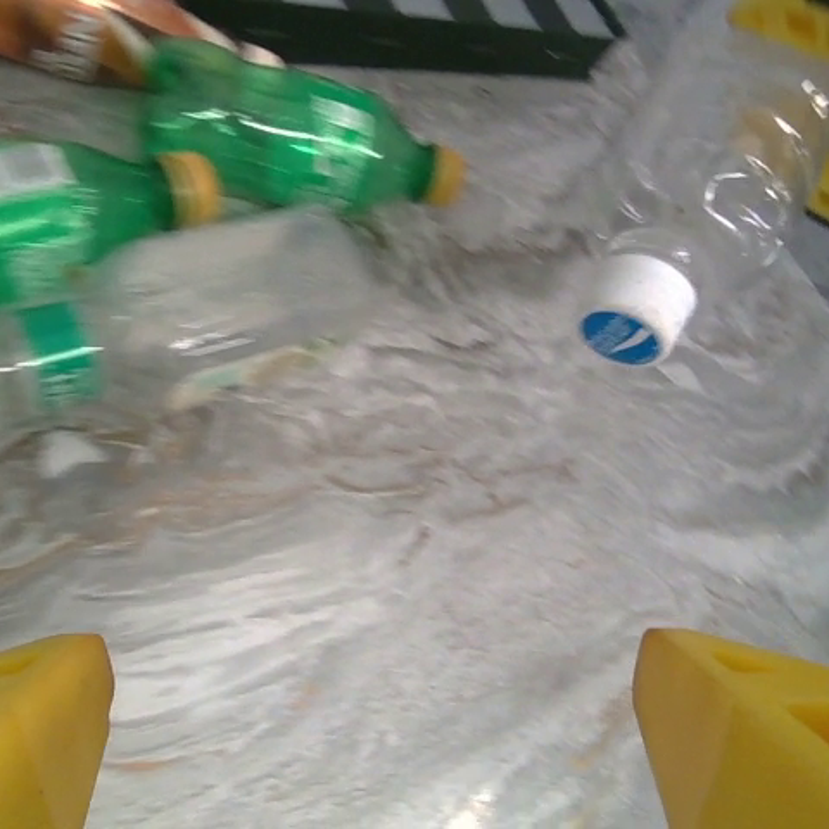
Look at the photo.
Q: Suppose the picture is rotated 360 degrees. Which side of the gripper would the white-capped bottle near (x=700, y=194) then be on, left or right?
A: right
Q: If the arm drove the camera straight at either of the white-capped bottle near (x=700, y=194) or the green bottle near (x=289, y=137) at the same speed, which would leave less time to stop before impact?
A: the white-capped bottle
Q: To make the centring error on the green bottle near (x=289, y=137) worse, should the camera be rotated right or left?
A: right
Q: Would light from a torch held at the green bottle near (x=289, y=137) have to travel left or right across the picture to reach the white-capped bottle near (x=700, y=194)?
A: right
